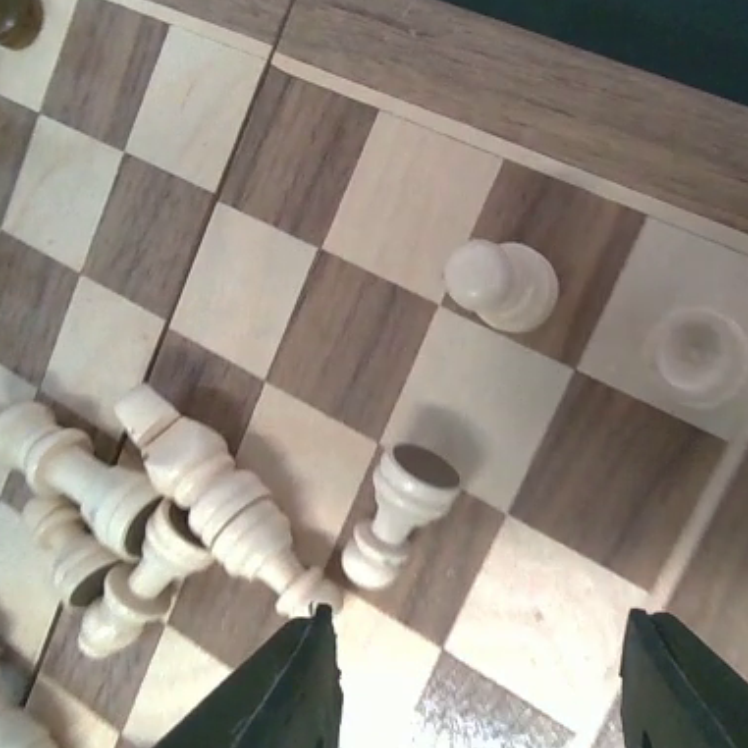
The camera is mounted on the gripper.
Relative to the gripper's current aim, how far over and up or down is the board at (214, 209)?
1. right by 6 cm, down by 3 cm
2. left by 6 cm, up by 3 cm
3. left by 6 cm, down by 3 cm
4. right by 6 cm, up by 3 cm
2. left by 6 cm, up by 3 cm
How far in front of the tool tip does the cream wooden pawn at (22, 436) sit along the gripper's axis, ignoring sideways offset?
1. 7 cm
2. 3 cm
3. 5 cm
1. 7 cm
Gripper pointing at the cream wooden pawn at (22, 436) with under 5 cm of offset from its axis?
1. No
2. Yes
1. No
